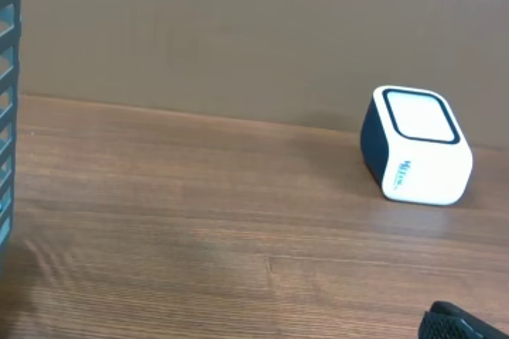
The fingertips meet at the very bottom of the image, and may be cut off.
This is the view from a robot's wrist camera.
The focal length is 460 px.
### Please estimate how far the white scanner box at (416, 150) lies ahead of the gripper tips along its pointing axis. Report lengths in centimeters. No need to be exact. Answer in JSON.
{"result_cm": 35}

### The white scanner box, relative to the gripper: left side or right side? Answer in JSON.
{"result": "right"}

